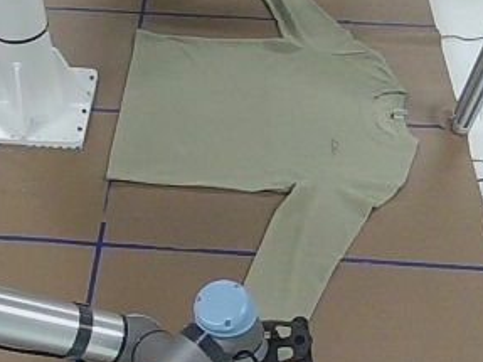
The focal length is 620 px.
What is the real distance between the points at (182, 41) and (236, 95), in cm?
24.8
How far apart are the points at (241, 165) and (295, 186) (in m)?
0.133
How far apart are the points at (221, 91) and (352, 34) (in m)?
0.432
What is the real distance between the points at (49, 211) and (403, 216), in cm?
74.0
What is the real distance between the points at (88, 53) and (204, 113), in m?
0.380
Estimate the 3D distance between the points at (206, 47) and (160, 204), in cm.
55.4
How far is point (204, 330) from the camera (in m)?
0.798
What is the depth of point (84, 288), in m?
1.193
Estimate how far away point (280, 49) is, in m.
1.607
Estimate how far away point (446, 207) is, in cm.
131.3
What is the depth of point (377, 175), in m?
1.363
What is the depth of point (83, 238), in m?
1.264
